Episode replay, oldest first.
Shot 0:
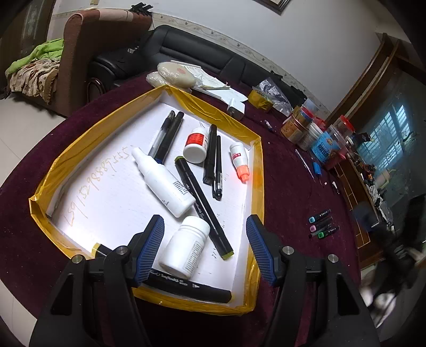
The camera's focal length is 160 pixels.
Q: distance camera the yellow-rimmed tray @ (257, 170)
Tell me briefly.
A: 10.5 inches.
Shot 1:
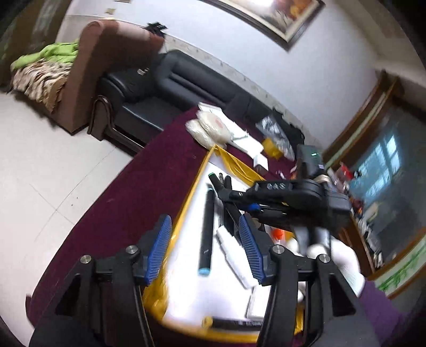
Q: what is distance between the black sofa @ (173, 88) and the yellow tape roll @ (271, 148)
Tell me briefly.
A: Roughly 42.6 inches in a straight line.
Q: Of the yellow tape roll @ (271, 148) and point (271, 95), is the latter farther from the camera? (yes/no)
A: yes
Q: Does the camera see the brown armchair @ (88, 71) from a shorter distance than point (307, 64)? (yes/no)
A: yes
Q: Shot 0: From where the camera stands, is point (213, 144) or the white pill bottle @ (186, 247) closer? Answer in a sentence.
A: The closer one is the white pill bottle @ (186, 247).
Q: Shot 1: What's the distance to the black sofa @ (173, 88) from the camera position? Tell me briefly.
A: Estimated at 51.6 inches.
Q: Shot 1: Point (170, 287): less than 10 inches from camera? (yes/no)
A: yes
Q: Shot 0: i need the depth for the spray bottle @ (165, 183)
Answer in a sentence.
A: The camera is 6.8 inches from the spray bottle @ (165, 183).
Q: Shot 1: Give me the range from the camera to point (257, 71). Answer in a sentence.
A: I'd say 57.0 inches.
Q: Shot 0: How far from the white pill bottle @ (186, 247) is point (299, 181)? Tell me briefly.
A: roughly 14.9 inches
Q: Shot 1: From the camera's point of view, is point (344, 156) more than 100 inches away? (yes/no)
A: no
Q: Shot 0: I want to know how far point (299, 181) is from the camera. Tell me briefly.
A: Depth: 15.6 inches.
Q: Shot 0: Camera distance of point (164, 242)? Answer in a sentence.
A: That's 6.3 inches.
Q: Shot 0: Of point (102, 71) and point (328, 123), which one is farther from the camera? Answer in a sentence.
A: Point (328, 123) is the farther one.
